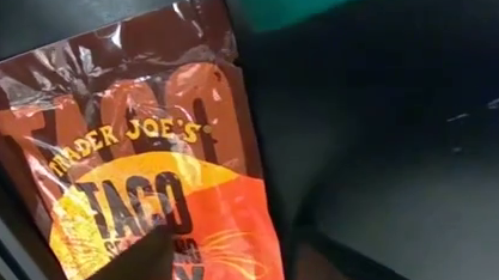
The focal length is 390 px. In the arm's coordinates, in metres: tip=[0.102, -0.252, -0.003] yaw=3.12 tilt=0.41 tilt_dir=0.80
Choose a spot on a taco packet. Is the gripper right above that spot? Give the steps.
Taco packet: at (212, 214)
Where the gripper would land: (233, 239)
Gap right in the picture ≈ -0.006 m
Gap up in the picture ≈ 0.007 m
Picture right, in the arm's axes = (cos(yaw), sin(yaw)) = (cos(3.12), sin(3.12)) = (-1.000, 0.022)
Picture up, in the arm's axes = (-sin(yaw), cos(yaw)) = (-0.022, -1.000)
Move = gap right * picture right + gap up * picture up = -0.006 * (-1.000, 0.022) + 0.007 * (-0.022, -1.000) = (0.006, -0.007) m
Goal = tip + move = (0.102, -0.252) + (0.006, -0.007) = (0.108, -0.259) m
Distance to move = sqrt(0.006^2 + (-0.007)^2) = 0.009 m
Lined up (within 0.02 m)? 0.009 < 0.02, so yes
